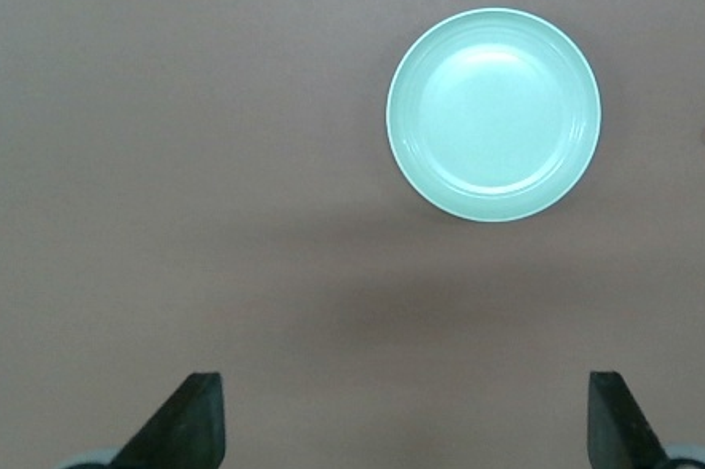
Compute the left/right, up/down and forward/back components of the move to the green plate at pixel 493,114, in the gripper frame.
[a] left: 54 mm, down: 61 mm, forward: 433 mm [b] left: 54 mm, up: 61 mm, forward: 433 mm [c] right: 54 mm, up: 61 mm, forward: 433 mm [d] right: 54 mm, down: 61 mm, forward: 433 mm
c
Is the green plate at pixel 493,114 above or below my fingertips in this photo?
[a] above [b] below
a
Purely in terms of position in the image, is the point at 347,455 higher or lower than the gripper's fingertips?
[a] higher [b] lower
b
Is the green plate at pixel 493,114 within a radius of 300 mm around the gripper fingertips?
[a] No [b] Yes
a
